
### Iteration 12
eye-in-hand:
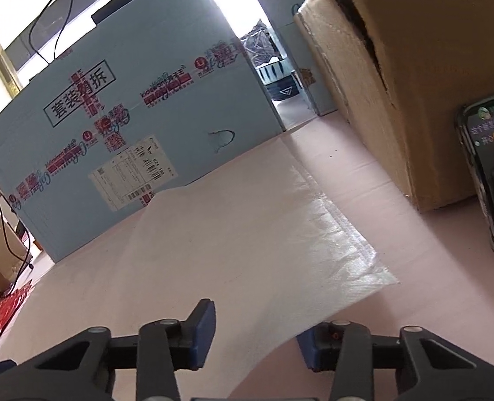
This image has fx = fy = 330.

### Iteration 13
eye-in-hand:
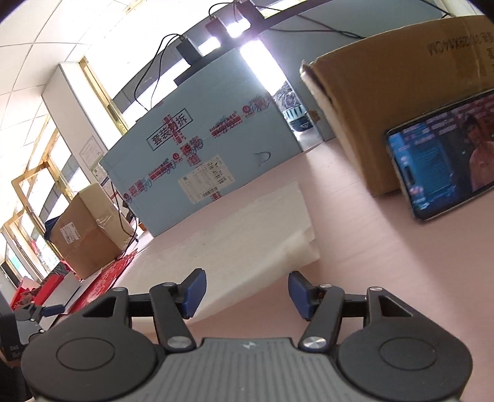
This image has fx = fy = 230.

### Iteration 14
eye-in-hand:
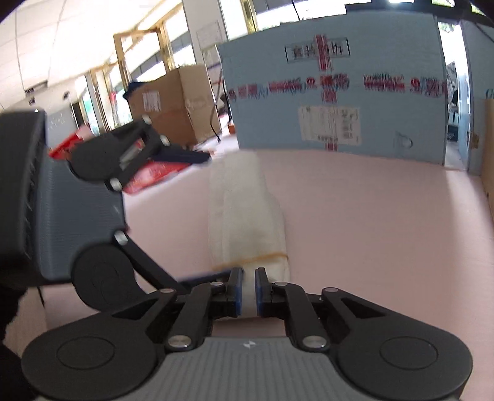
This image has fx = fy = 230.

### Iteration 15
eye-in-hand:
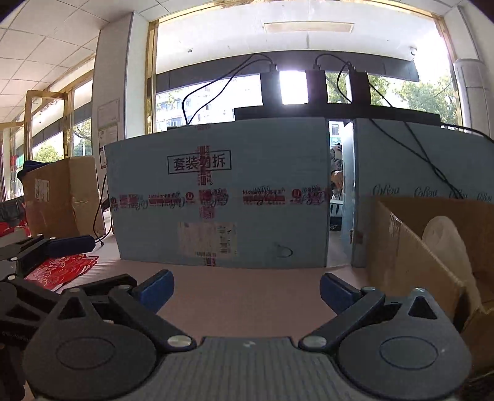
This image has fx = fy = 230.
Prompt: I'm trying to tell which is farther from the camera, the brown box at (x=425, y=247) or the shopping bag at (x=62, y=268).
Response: shopping bag

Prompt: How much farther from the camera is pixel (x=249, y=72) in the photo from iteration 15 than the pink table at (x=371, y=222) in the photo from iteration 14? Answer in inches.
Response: 113.5

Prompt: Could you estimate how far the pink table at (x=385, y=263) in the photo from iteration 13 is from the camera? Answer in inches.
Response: 5.6

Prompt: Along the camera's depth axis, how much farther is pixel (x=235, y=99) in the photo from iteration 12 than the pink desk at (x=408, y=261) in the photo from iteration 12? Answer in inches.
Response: 11.1

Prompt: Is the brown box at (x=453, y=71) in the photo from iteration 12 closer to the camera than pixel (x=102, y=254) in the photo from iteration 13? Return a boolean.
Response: true

